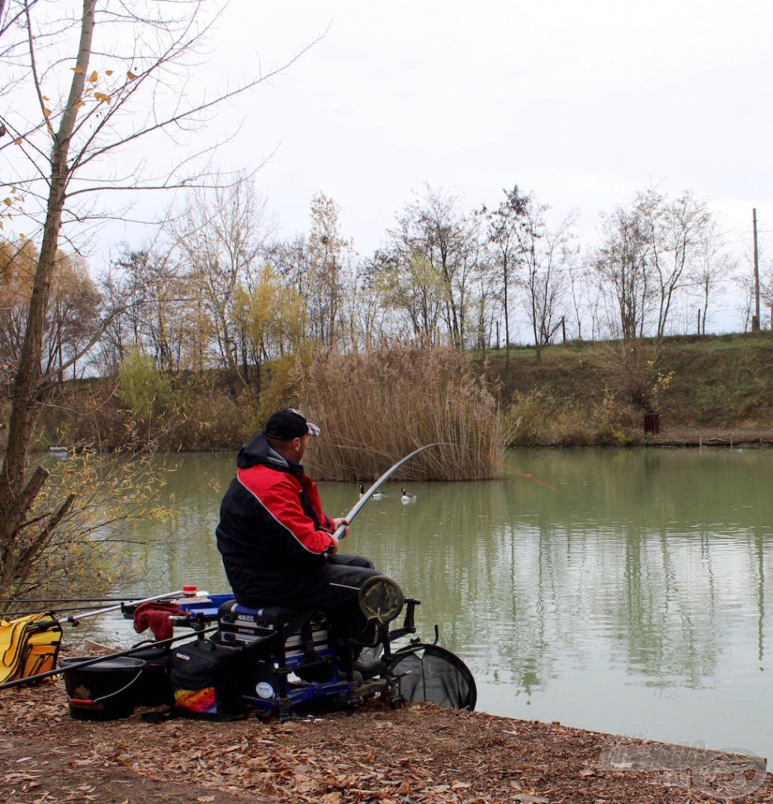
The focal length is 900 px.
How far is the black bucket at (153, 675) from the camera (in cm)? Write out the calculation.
Endpoints: (151, 648), (151, 706)
Real size ≈ 25.3 cm
Size in the image = 706 - 648 = 58 px
Depth = focal length * real size / size in the image = 900 * 25.3 / 58 = 392.6 cm
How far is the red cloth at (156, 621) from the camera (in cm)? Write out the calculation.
Endpoints: (133, 613), (186, 613)
Real size ≈ 24.1 cm
Size in the image = 186 - 133 = 53 px
Depth = focal length * real size / size in the image = 900 * 24.1 / 53 = 409.2 cm
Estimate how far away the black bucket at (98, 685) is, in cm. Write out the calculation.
Endpoints: (61, 664), (146, 664)
Real size ≈ 35.1 cm
Size in the image = 146 - 61 = 85 px
Depth = focal length * real size / size in the image = 900 * 35.1 / 85 = 371.6 cm
